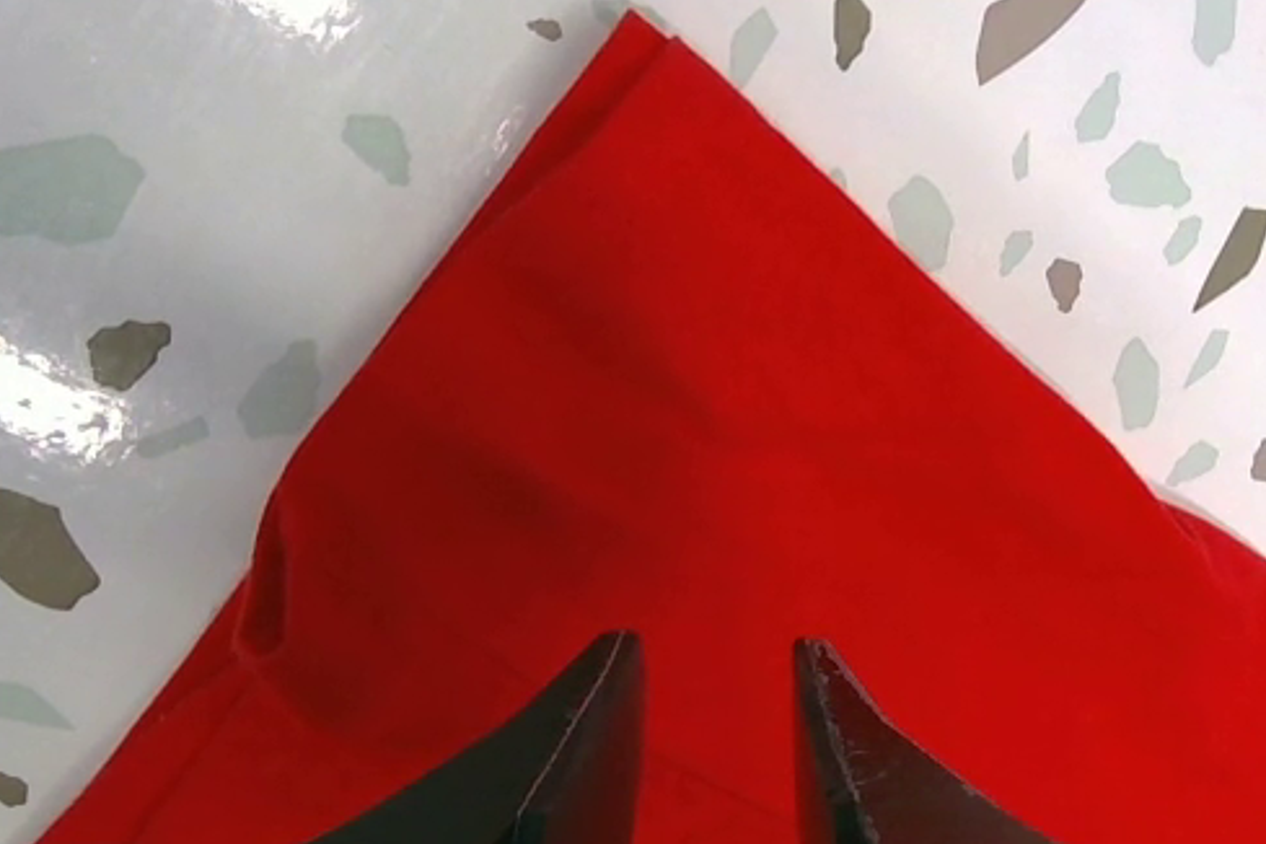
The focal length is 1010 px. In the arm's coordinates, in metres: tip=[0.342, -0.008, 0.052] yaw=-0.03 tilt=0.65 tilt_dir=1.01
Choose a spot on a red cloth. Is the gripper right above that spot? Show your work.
Red cloth: at (677, 407)
Where the gripper would land: (641, 559)
Gap right in the image ≈ 0.007 m
Gap up in the image ≈ 0.028 m
Image right, in the arm's axes = (cos(yaw), sin(yaw)) = (cos(-0.03), sin(-0.03)) = (1.000, -0.030)
Image up, in the arm's axes = (-sin(yaw), cos(yaw)) = (0.030, 1.000)
Move = gap right × image right + gap up × image up = 0.007 × (1.000, -0.030) + 0.028 × (0.030, 1.000) = (0.008, 0.028) m
Goal = tip + move = (0.342, -0.008) + (0.008, 0.028) = (0.350, 0.020) m
Length of the move = √(0.008² + 0.028²) = 0.029 m
Lined up (within 0.02 m)? 0.029 ≥ 0.02, so no
